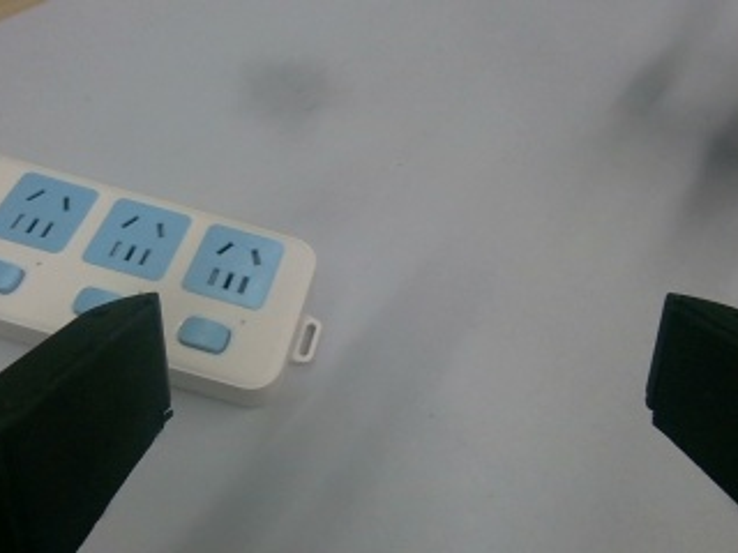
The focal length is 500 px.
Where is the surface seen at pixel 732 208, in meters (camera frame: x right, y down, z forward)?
(0.228, -0.043, 0.315)

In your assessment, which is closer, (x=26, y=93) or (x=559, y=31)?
(x=26, y=93)

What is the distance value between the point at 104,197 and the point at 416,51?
227mm

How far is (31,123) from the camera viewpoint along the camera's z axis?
26.3 cm

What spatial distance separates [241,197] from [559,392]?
185mm

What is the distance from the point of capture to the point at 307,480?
20.0 cm

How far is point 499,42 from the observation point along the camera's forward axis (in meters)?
0.36

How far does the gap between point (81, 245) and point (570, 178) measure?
0.27m

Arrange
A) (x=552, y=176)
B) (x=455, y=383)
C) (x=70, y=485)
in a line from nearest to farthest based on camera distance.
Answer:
(x=70, y=485)
(x=455, y=383)
(x=552, y=176)

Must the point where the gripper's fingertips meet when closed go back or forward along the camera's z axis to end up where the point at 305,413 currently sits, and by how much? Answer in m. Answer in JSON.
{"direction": "forward", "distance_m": 0.099}

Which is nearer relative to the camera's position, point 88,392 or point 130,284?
point 88,392

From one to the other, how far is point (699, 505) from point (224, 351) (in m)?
0.21

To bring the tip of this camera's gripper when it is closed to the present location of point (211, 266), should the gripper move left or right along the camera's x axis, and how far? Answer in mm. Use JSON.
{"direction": "left", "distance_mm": 74}

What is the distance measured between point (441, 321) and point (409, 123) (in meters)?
0.13

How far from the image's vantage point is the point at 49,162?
0.25m

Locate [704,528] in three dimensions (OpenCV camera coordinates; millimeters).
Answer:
(144, 108, 215)

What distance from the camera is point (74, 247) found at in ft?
0.66

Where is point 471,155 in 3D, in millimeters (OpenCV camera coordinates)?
(62, -73, 302)

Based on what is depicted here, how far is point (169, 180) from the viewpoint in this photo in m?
0.26

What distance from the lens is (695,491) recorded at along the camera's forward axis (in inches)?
8.75

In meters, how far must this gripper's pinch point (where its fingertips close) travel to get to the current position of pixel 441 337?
0.13

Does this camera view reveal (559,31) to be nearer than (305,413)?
No

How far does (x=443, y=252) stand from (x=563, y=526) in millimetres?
136

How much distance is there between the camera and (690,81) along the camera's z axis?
373mm

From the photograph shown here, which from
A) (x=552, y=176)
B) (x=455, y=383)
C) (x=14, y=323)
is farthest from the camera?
(x=552, y=176)

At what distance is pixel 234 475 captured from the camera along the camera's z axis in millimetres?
196

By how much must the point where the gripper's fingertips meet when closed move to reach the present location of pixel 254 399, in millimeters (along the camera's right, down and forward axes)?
(-54, 42, 87)
